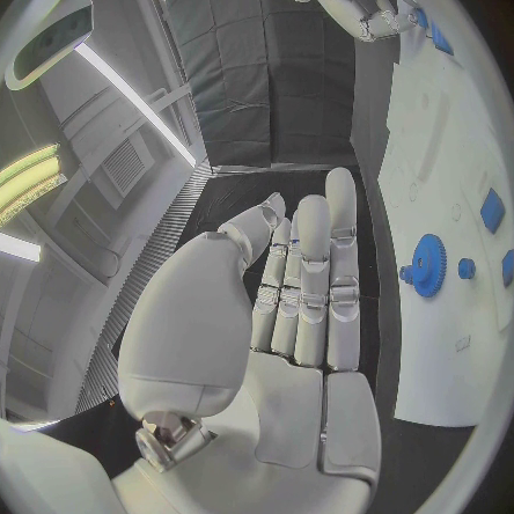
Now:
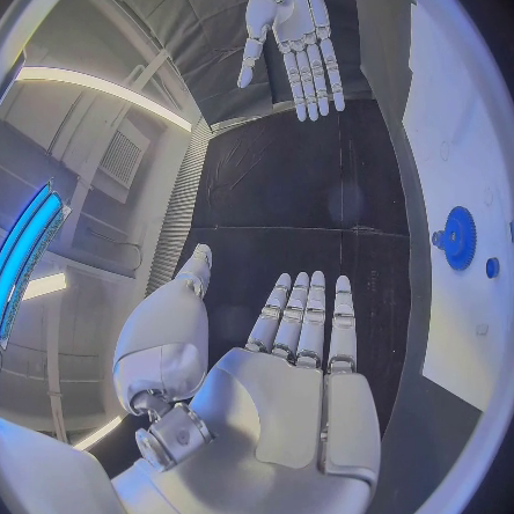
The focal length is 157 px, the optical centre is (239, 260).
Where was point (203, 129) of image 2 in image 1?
[205, 168]
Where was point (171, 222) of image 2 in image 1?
[156, 243]
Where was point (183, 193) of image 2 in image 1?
[173, 220]
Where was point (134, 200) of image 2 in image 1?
[126, 211]
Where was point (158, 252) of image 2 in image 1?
[135, 268]
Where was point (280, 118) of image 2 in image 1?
[274, 177]
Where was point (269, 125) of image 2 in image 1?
[263, 180]
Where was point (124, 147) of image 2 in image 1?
[130, 157]
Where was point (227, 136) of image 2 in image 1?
[225, 180]
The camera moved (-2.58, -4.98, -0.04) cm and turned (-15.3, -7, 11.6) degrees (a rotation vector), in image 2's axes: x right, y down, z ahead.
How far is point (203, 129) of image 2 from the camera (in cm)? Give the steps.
Match in image 1: (205, 168)
Lens distortion: too large to triangulate
Depth by eye ≈ 138.2 cm
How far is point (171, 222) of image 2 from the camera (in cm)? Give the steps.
Match in image 1: (156, 243)
Lens distortion: too large to triangulate
Depth by eye ≈ 124.6 cm
